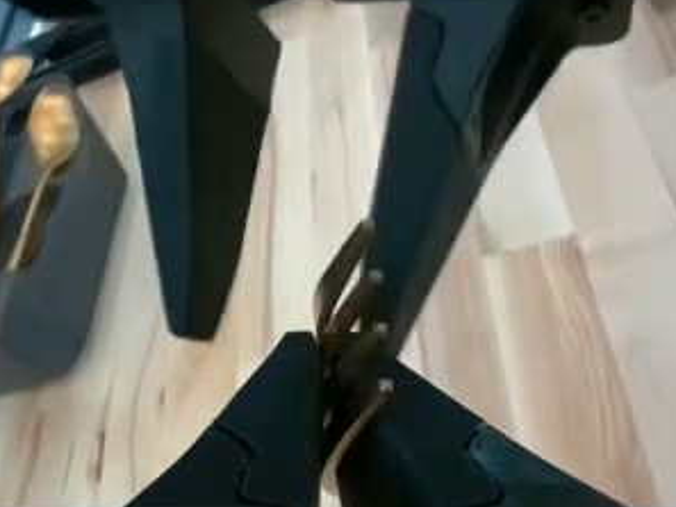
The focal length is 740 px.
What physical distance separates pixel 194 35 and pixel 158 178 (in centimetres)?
2.5

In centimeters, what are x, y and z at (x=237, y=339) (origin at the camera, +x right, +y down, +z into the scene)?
(-5.4, 4.6, 39.0)

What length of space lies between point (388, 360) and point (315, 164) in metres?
0.36

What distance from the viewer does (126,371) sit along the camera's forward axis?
1.335 feet

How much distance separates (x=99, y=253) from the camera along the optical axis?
455mm

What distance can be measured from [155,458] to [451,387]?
0.500 ft

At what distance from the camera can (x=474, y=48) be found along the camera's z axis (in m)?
0.10

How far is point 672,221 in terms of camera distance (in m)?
0.34

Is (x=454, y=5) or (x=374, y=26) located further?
(x=374, y=26)

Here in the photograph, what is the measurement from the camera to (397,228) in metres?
0.11

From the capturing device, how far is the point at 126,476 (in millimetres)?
366

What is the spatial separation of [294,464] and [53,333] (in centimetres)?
37.1

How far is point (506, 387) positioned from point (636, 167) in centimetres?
12.6

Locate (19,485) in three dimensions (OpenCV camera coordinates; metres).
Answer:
(-0.175, 0.127, 0.388)

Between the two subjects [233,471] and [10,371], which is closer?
[233,471]

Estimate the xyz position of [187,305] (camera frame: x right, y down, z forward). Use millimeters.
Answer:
(-24, 8, 116)

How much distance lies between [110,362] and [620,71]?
1.050 feet

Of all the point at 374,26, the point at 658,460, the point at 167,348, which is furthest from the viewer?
the point at 374,26

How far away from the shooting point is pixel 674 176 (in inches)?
13.80

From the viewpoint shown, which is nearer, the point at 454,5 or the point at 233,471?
the point at 233,471

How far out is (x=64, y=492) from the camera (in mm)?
374

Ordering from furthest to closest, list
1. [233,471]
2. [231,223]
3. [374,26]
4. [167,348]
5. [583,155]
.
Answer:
1. [374,26]
2. [167,348]
3. [583,155]
4. [231,223]
5. [233,471]

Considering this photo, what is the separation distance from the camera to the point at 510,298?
34.5 cm
